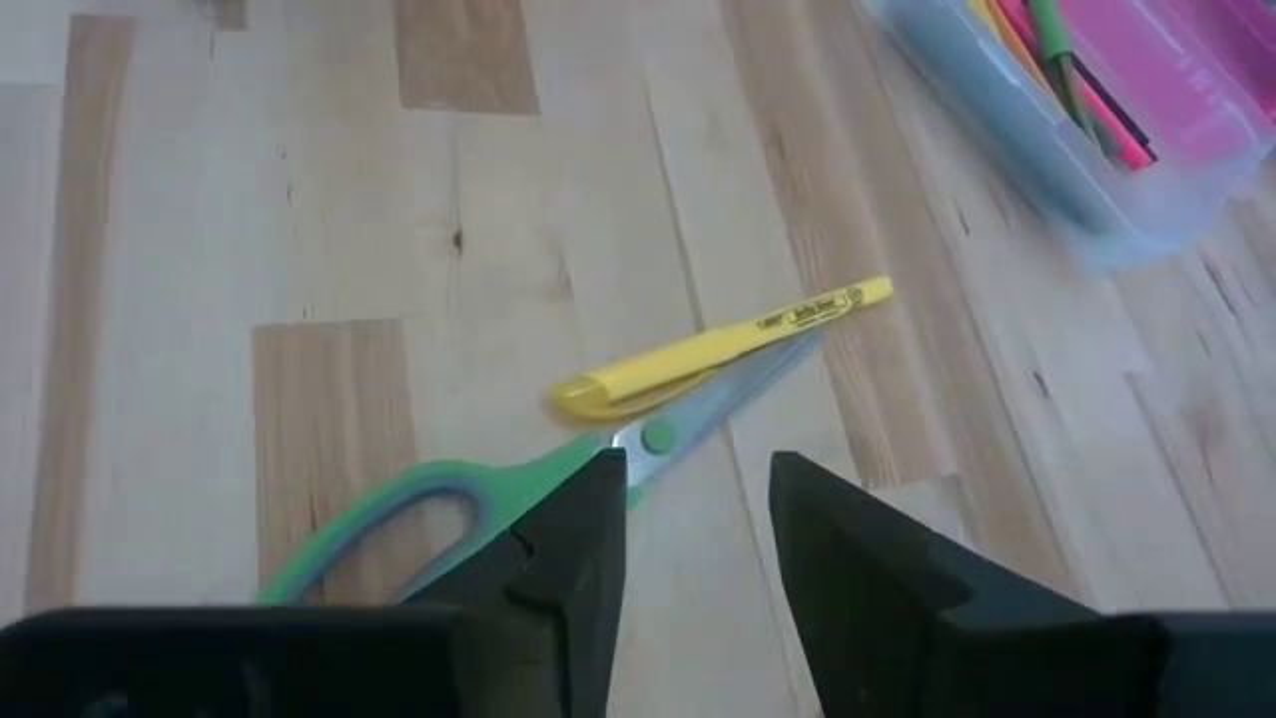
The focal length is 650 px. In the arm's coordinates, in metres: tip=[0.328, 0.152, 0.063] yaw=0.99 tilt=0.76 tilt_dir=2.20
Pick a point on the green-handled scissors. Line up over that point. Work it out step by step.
Green-handled scissors: at (459, 507)
Spot straight below the gripper: (583, 524)
Offset right in the image ≈ -0.034 m
Offset up in the image ≈ 0.003 m
Image right, in the arm's axes = (cos(yaw), sin(yaw)) = (cos(0.99), sin(0.99)) = (0.549, 0.836)
Image up, in the arm's axes = (-sin(yaw), cos(yaw)) = (-0.836, 0.549)
Move = offset right × image right + offset up × image up = -0.034 × (0.549, 0.836) + 0.003 × (-0.836, 0.549) = (-0.021, -0.027) m
Goal = tip + move = (0.328, 0.152) + (-0.021, -0.027) = (0.307, 0.125) m
Distance to move = √((-0.021)² + (-0.027)²) = 0.034 m
Already lined up (within 0.02 m)? 0.034 ≥ 0.02, so no
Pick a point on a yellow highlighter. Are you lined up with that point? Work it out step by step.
Yellow highlighter: at (720, 344)
Spot straight below the gripper: (583, 524)
Offset right in the image ≈ 0.042 m
Offset up in the image ≈ 0.058 m
Image right, in the arm's axes = (cos(yaw), sin(yaw)) = (cos(0.99), sin(0.99)) = (0.549, 0.836)
Image up, in the arm's axes = (-sin(yaw), cos(yaw)) = (-0.836, 0.549)
Move = offset right × image right + offset up × image up = 0.042 × (0.549, 0.836) + 0.058 × (-0.836, 0.549) = (-0.025, 0.067) m
Goal = tip + move = (0.328, 0.152) + (-0.025, 0.067) = (0.303, 0.219) m
Distance to move = √((-0.025)² + 0.067²) = 0.072 m
Lined up (within 0.02 m)? 0.072 ≥ 0.02, so no
